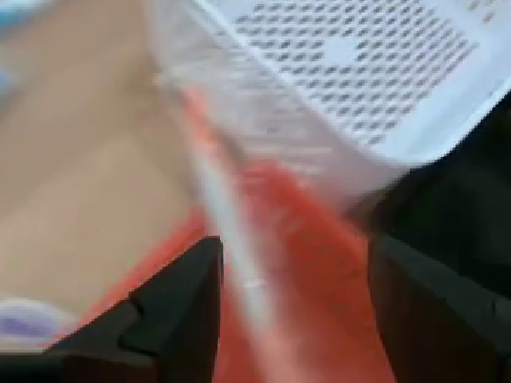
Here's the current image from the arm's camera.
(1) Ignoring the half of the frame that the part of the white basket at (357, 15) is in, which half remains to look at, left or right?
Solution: left
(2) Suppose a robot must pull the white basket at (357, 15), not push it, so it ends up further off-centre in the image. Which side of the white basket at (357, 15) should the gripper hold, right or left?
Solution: right
